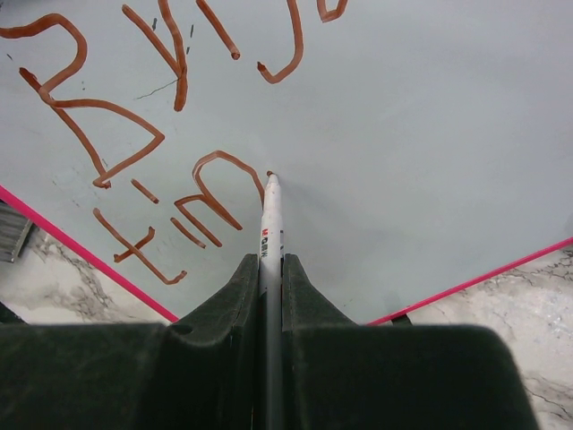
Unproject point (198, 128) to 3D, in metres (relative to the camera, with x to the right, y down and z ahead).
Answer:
(-0.041, -0.040, 0.159)

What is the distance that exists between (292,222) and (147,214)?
7.8 cm

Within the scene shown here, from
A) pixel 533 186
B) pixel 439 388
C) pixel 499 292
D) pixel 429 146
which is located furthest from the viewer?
pixel 499 292

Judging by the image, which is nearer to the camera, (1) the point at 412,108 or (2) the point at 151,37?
(2) the point at 151,37

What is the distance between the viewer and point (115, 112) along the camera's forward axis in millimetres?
149

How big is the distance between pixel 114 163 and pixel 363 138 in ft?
0.392

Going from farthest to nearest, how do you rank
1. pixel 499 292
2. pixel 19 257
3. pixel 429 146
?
pixel 19 257
pixel 499 292
pixel 429 146

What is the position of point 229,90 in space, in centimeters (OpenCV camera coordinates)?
(-2.6, -5.4, 15.1)

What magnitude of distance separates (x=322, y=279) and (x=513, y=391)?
0.204m

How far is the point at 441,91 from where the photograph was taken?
16.8 cm

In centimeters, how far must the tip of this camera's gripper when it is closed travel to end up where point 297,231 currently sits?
5.8

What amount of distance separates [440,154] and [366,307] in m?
0.126

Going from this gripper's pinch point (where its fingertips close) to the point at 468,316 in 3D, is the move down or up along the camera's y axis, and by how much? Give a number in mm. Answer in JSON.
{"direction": "down", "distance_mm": 59}

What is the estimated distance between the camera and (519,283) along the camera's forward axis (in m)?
0.268

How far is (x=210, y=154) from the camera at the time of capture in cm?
16.7

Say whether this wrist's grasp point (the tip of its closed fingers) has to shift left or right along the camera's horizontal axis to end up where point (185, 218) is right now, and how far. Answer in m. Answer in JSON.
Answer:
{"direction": "left", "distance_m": 0.049}

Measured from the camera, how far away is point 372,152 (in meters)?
0.181

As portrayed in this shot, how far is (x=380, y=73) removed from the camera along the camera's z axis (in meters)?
0.157

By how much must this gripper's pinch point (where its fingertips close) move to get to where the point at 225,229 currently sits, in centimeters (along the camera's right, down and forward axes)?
(-2.9, -1.3, 4.6)

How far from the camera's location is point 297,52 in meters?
0.147

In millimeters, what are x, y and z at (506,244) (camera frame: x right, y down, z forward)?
(151, 19, 242)

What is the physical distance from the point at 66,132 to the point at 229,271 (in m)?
0.113

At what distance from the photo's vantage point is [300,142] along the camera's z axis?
171 millimetres

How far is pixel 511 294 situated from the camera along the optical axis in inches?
10.56

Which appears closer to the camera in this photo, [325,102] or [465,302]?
[325,102]

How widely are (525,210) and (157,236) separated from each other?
228 millimetres

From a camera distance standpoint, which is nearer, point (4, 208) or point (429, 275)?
point (429, 275)
